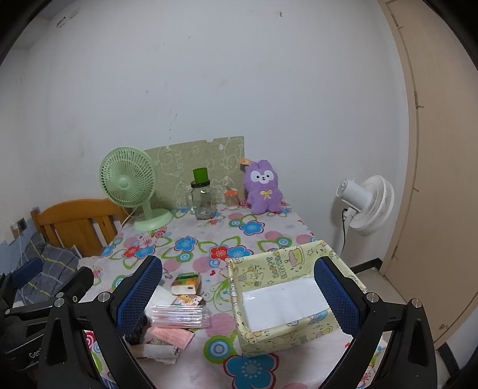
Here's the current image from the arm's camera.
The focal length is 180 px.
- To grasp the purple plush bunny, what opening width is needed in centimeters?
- 12.0 cm
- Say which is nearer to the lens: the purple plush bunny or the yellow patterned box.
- the yellow patterned box
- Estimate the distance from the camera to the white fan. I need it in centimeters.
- 65.1 cm
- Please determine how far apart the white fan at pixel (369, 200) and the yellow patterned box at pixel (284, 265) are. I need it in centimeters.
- 59.4 cm
